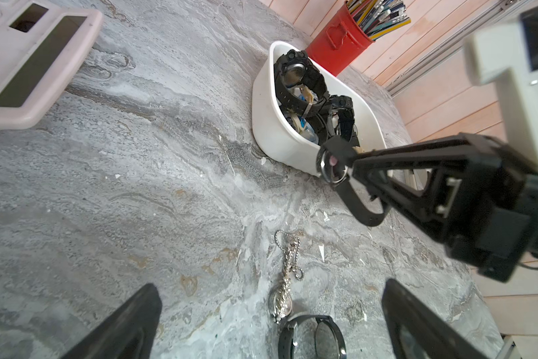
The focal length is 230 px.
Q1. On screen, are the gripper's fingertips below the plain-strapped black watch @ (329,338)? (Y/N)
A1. N.

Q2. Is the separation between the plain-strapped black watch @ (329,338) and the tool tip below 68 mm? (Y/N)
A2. N

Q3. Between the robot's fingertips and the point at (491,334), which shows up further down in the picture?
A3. In the picture, the point at (491,334) appears further down.

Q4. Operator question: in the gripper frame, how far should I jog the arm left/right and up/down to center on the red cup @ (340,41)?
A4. The sideways and vertical offset from the gripper's axis to the red cup @ (340,41) is 13.3 cm right and 8.7 cm up.

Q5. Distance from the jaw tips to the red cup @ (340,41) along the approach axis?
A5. 41.8 cm.

